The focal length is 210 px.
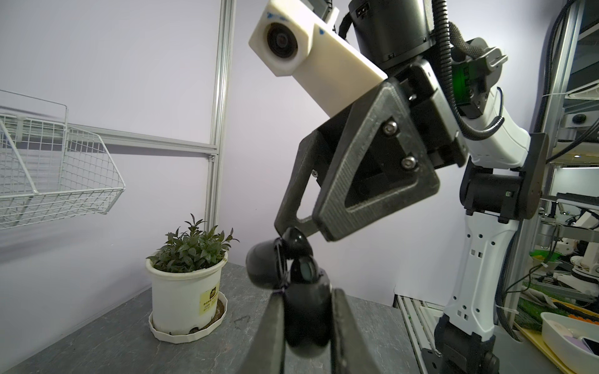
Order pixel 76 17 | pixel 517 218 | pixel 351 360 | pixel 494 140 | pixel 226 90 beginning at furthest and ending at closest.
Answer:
1. pixel 226 90
2. pixel 76 17
3. pixel 517 218
4. pixel 494 140
5. pixel 351 360

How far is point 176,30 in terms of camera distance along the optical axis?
0.593 m

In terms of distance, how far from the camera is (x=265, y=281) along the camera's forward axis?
0.295ft

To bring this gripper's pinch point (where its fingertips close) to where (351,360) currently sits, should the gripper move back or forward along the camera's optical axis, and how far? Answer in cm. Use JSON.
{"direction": "back", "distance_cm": 3.5}

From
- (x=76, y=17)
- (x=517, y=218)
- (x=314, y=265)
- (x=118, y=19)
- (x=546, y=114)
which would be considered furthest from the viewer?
(x=546, y=114)

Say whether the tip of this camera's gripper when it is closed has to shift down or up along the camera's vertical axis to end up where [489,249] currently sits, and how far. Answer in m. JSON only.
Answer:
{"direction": "down", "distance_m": 0.045}

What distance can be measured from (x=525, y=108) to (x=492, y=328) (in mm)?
595

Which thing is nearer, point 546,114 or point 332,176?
point 332,176

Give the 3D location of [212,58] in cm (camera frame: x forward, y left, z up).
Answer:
(75.1, 32.0, 42.3)

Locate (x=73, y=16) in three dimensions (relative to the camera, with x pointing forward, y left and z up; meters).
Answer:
(0.383, 0.419, 0.288)

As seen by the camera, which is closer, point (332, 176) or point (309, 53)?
point (332, 176)

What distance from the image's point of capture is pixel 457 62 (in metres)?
0.181

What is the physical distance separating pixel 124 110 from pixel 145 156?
11.8cm

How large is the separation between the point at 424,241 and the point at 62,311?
3.050 feet

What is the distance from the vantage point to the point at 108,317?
1.537 ft

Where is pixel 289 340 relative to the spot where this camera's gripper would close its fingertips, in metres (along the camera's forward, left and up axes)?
(-0.015, 0.005, -0.005)

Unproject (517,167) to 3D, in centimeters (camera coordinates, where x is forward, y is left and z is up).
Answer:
(31.3, -32.2, 2.4)

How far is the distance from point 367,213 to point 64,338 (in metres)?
0.646

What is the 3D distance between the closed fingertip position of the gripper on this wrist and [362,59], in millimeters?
114

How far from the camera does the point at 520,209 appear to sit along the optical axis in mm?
306

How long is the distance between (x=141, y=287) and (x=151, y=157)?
34.7 centimetres

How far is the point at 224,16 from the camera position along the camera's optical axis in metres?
0.764

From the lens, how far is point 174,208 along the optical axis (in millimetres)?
680

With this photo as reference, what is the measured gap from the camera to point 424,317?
0.608m

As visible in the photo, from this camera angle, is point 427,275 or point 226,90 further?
point 226,90

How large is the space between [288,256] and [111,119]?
1.902 feet

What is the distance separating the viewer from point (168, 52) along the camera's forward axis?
1.894 feet
